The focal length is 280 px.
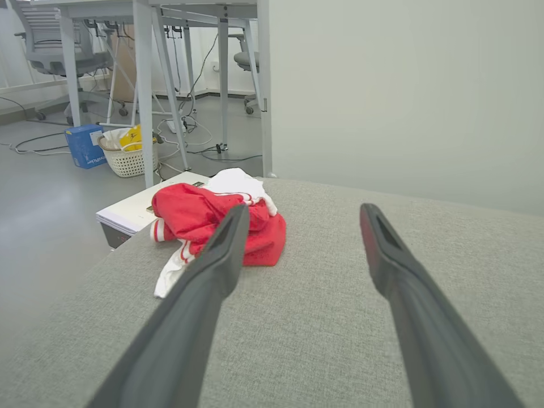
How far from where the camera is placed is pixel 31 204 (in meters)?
1.211

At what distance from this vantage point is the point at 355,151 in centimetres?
68.1

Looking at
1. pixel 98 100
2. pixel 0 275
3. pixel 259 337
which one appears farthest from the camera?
pixel 98 100

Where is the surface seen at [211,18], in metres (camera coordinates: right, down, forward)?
(-0.299, -0.918, 1.343)

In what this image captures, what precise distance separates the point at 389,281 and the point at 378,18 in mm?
628

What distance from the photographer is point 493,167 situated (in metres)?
0.568

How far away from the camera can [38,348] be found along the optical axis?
25.6 cm

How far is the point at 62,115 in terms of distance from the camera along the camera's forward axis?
2457mm

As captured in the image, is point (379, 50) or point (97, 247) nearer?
point (379, 50)

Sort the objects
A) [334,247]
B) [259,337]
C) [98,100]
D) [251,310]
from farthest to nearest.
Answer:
[98,100], [334,247], [251,310], [259,337]

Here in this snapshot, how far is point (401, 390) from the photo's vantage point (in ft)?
0.649

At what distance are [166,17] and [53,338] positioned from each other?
4.732ft

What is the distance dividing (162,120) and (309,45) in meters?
1.885

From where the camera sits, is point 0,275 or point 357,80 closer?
point 357,80

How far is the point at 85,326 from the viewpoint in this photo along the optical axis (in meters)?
0.269

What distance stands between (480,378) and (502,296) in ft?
0.946

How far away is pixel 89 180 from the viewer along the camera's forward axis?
1391 millimetres

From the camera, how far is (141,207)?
81.5 centimetres

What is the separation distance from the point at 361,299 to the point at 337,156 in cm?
50.0

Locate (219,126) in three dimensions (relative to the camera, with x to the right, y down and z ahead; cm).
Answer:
(-41.3, -61.3, 217.5)

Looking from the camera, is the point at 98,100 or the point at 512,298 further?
the point at 98,100

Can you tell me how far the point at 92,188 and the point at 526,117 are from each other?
5.154ft

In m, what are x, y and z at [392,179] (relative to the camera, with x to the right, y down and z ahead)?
(0.305, -0.061, 0.677)
